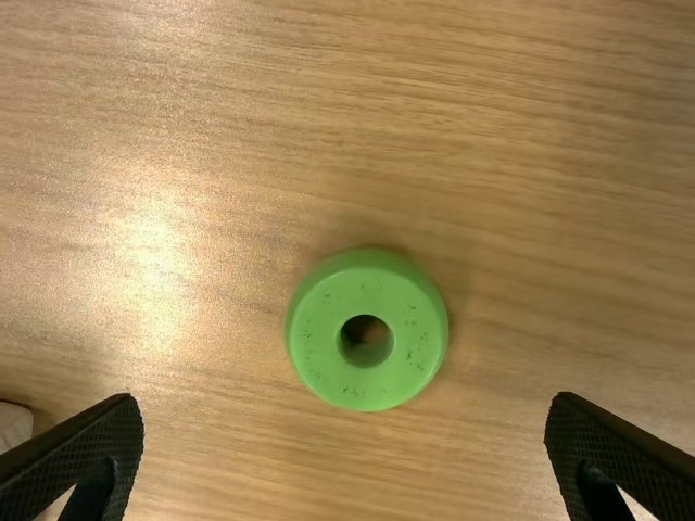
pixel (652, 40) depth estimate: 0.128 meters
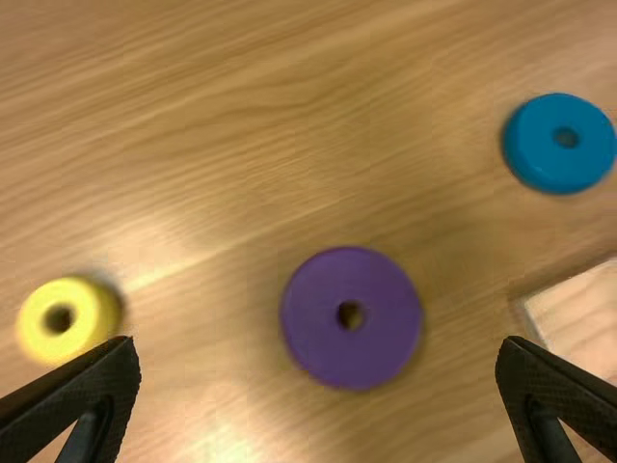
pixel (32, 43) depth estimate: 0.263 meters
